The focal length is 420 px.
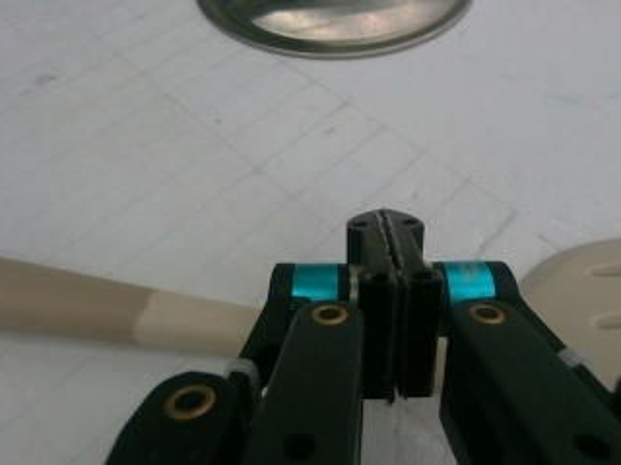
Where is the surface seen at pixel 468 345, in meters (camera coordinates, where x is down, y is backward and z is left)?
(0.016, -0.059, -0.023)

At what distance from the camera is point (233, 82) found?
0.18 metres

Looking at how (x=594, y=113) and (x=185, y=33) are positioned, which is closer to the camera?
(x=594, y=113)

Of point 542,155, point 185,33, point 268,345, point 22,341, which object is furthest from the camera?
point 185,33

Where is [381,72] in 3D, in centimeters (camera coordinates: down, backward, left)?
(-6.9, -17.9, -3.1)

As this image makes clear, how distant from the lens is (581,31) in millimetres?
188

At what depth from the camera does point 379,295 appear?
7.2 centimetres

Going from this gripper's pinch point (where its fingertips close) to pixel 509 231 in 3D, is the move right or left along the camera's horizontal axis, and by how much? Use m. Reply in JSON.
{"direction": "right", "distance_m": 0.049}

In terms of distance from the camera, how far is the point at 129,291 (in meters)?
0.12

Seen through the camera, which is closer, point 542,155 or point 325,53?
point 542,155

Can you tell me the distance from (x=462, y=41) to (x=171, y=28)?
0.14m

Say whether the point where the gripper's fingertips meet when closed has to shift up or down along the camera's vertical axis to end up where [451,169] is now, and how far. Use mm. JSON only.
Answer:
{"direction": "up", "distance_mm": 29}

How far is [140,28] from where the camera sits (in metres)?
0.21

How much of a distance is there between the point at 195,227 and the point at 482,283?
0.10 metres

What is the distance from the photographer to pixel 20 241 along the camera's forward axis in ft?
0.47

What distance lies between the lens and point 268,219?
0.14m

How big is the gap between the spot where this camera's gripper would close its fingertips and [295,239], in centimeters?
3.3

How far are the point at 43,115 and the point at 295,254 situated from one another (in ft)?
0.41

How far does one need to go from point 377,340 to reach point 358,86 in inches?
5.11

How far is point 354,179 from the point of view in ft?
0.49

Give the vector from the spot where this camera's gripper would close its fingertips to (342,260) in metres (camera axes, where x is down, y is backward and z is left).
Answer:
(0.002, -0.020, 0.006)

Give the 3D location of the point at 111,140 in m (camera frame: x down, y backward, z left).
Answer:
(-0.035, -0.166, 0.076)

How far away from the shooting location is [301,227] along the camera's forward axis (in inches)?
5.47

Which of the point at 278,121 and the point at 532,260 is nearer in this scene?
the point at 532,260

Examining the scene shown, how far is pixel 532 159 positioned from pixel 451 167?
0.100 feet

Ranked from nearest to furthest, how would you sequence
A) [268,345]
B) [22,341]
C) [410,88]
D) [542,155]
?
[268,345], [22,341], [542,155], [410,88]

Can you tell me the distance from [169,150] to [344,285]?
0.11 meters
